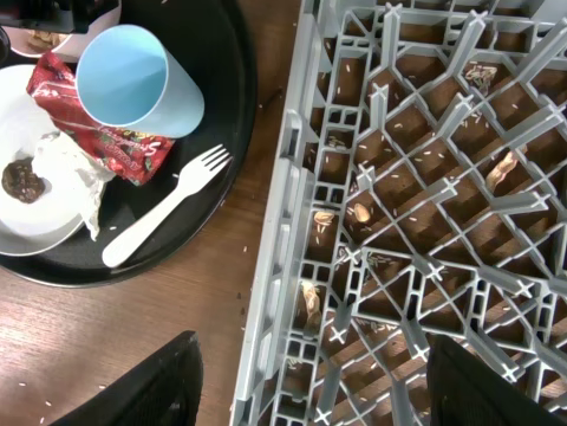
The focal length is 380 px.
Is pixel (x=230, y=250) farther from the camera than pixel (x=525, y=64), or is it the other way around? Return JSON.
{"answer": "pixel (x=230, y=250)"}

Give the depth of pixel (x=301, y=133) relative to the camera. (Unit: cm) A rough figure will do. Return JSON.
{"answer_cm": 27}

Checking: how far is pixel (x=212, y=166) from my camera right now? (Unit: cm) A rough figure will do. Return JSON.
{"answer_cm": 36}

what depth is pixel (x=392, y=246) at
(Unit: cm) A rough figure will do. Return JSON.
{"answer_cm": 32}

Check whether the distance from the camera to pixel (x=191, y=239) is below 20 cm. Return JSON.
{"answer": false}

